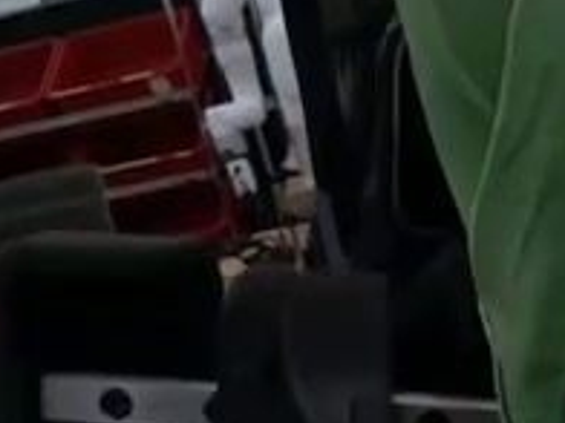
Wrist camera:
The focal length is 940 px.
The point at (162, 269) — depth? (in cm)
Approximately 18.1 cm.
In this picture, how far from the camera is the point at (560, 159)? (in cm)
Approximately 9.9 cm.
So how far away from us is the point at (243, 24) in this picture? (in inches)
Approximately 97.8 in.
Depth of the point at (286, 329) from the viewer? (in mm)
Approximately 159 mm.
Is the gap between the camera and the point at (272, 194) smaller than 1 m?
No.
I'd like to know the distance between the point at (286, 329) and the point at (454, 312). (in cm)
Approximately 4.2 cm.
